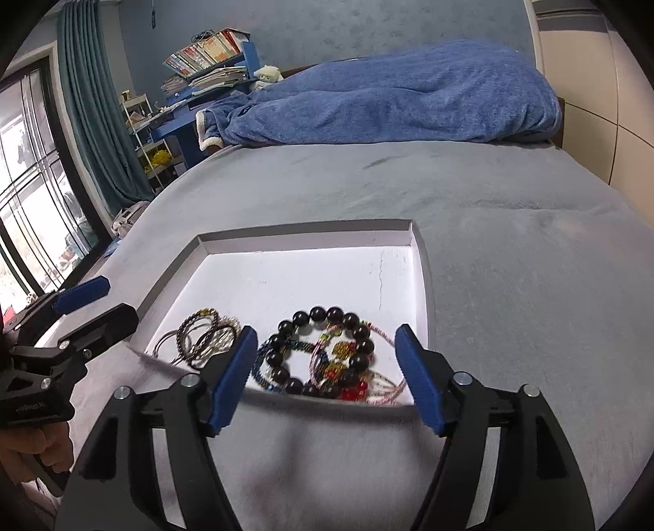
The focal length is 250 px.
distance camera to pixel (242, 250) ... 32.7 cm
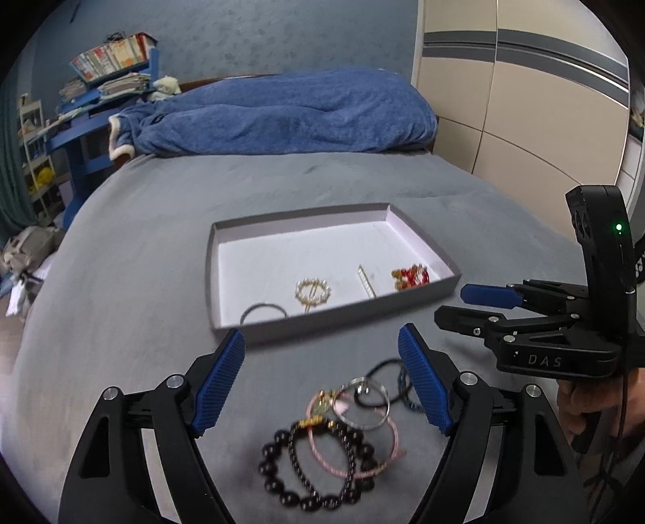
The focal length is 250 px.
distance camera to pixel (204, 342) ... 22.0 cm
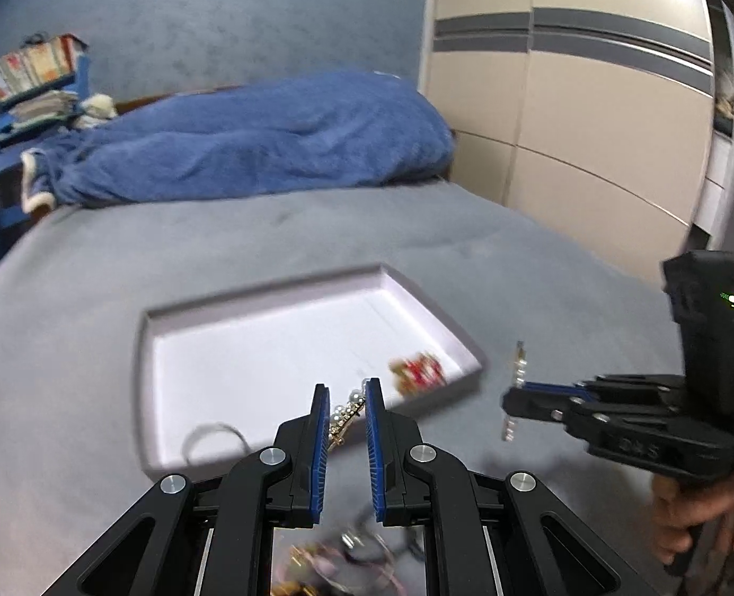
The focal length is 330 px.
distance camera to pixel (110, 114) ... 96.0 cm
